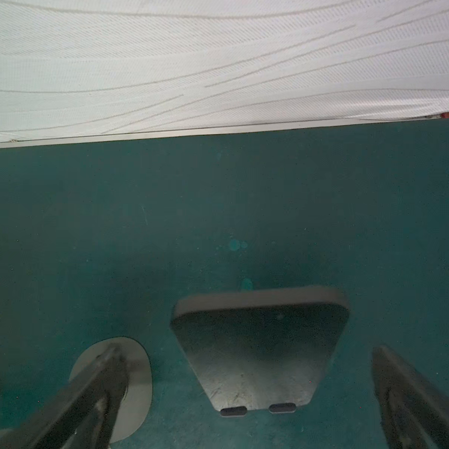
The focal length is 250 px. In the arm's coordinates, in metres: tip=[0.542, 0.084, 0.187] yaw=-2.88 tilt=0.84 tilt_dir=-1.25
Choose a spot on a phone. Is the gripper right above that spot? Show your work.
Phone: at (259, 341)
Going straight down, the gripper lands at: (247, 354)
Offset right in the picture ≈ 0.005 m
Offset up in the picture ≈ 0.006 m
Picture right, in the arm's axes = (cos(yaw), sin(yaw)) = (cos(-2.88), sin(-2.88)) = (-0.966, -0.259)
Picture up, in the arm's axes = (-sin(yaw), cos(yaw)) = (0.259, -0.966)
Move = offset right × picture right + offset up × picture up = 0.005 × (-0.966, -0.259) + 0.006 × (0.259, -0.966) = (-0.003, -0.007) m
Target = tip + move = (0.542, 0.084) + (-0.003, -0.007) = (0.539, 0.077) m
Length of the move = √((-0.003)² + (-0.007)²) = 0.008 m
Lined up (within 0.02 m)? 0.008 < 0.02, so yes
